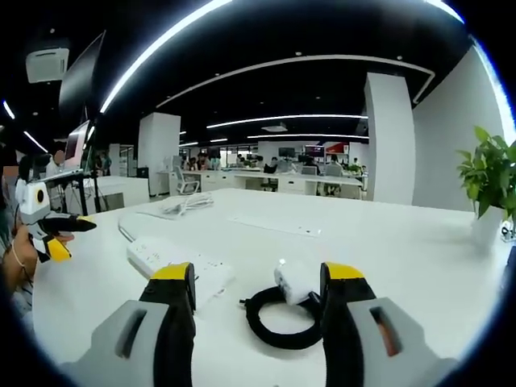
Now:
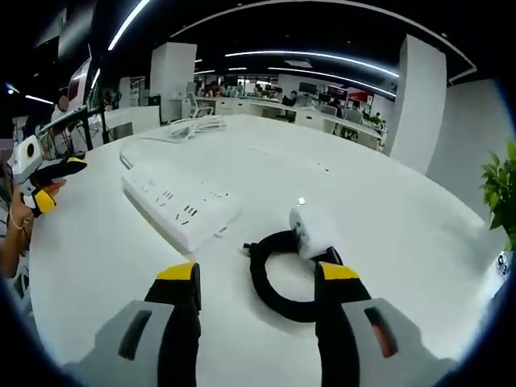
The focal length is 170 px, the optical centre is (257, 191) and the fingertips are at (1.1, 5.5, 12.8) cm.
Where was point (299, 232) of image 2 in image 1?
[282, 285]
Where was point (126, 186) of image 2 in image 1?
[131, 256]
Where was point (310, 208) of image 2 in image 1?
[288, 266]
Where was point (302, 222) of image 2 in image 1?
[283, 276]
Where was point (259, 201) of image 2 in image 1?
[249, 267]
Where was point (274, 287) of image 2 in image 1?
[269, 329]
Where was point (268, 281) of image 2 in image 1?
[261, 324]
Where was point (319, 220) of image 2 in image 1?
[299, 273]
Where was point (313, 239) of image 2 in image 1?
[294, 288]
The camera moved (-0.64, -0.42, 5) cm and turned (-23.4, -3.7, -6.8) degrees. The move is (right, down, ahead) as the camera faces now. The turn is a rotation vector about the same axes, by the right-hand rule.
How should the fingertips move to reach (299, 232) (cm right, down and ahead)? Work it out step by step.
Same point in image 1: (282, 285)
Lens distortion: too large to triangulate
Estimated depth ≈ 15.1 cm
Right of the camera ≈ 3.9 cm
Down from the camera ≈ 3.8 cm
Offset = (right, down, depth) - fingertips = (3.9, 3.8, 15.1) - (1.1, 5.5, 12.8) = (2.8, -1.7, 2.3) cm
Between the fingers? no
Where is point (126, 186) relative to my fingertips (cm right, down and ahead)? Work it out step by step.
Same point in image 1: (131, 256)
Lens distortion: too large to triangulate
Estimated depth ≈ 22.0 cm
Right of the camera ≈ -21.7 cm
Down from the camera ≈ -0.8 cm
Offset = (right, down, depth) - fingertips = (-21.7, -0.8, 22.0) - (1.1, 5.5, 12.8) = (-22.8, -6.3, 9.2) cm
Between the fingers? no
